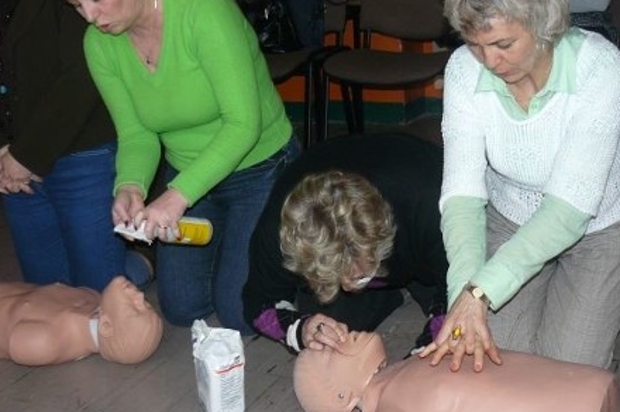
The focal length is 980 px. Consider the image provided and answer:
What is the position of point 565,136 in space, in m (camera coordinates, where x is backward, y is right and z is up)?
(-1.86, 0.49, 0.13)

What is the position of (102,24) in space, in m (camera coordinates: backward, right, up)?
(-2.26, -0.48, 0.42)

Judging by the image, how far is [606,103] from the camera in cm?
184

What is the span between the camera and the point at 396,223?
2102 millimetres

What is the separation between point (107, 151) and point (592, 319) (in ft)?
4.48

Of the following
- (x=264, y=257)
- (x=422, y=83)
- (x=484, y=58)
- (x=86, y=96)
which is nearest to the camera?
(x=484, y=58)

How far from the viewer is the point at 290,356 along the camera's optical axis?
8.05 feet

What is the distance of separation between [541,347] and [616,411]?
235 millimetres

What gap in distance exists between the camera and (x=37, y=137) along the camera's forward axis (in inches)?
102

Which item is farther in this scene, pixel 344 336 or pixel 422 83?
pixel 422 83

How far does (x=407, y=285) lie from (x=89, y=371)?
0.82 m

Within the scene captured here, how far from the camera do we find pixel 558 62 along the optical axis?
1.86 meters

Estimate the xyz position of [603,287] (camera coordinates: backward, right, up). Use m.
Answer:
(-2.08, 0.63, -0.17)

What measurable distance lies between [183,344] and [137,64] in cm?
73

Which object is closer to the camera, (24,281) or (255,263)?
(255,263)

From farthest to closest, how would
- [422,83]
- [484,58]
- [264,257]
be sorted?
[422,83], [264,257], [484,58]

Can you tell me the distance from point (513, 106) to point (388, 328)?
0.85 m

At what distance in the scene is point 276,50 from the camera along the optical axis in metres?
3.98

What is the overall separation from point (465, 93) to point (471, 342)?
51cm

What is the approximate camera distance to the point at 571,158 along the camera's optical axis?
1825mm

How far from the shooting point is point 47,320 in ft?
7.99

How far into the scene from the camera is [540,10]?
1.72m

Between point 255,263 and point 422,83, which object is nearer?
point 255,263
